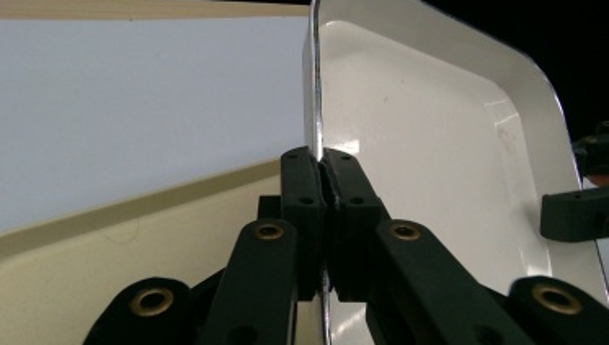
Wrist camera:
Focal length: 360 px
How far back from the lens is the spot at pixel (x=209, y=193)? 22.8 centimetres.
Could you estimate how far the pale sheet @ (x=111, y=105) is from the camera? 26.1 centimetres.
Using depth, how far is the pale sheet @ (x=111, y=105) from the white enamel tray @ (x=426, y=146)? 22.4 centimetres.
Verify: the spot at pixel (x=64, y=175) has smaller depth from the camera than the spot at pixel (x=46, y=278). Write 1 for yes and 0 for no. 0
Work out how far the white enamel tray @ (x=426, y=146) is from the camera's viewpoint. 18.0 centimetres.
